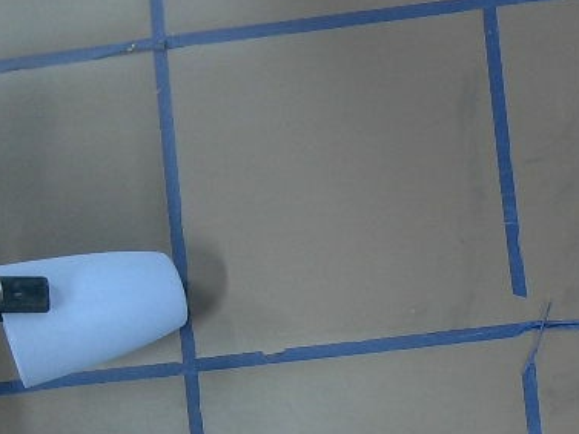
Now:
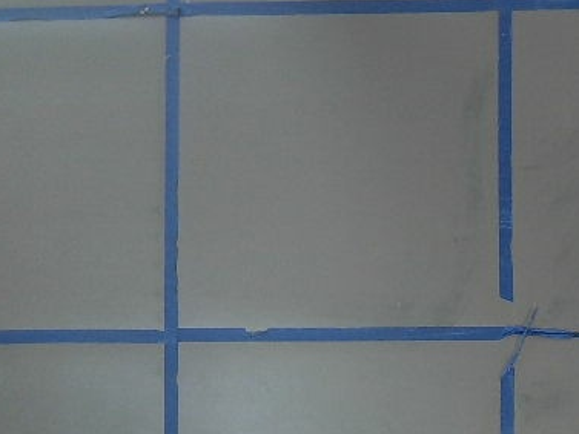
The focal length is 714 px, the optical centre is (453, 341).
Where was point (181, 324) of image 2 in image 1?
[199, 354]
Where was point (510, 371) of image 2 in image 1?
[531, 367]
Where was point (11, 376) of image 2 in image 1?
[37, 423]
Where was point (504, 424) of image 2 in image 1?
[530, 420]
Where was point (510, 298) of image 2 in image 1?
[524, 293]
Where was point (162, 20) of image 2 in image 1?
[149, 55]
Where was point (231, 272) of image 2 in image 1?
[242, 297]
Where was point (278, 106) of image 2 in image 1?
[272, 127]
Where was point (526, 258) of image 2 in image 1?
[534, 252]
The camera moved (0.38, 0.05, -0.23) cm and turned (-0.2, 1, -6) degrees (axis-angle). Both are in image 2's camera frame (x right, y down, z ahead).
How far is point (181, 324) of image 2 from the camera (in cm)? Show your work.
In image 1: (199, 354)
Lens distortion: small
With the camera's turn undone = (199, 354) rotated by (0.2, -1, 6) degrees = (185, 324)
Disparity in x = 185 - 181 = 4 px, too small to triangulate
Depth by eye ≈ 52.1 cm
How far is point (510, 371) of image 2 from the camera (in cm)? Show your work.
In image 1: (531, 367)
Lens distortion: small
With the camera's turn undone = (531, 367) rotated by (0.2, -1, 6) degrees = (515, 372)
Disparity in x = 515 - 510 = 5 px, too small to triangulate
Depth by eye ≈ 51.6 cm
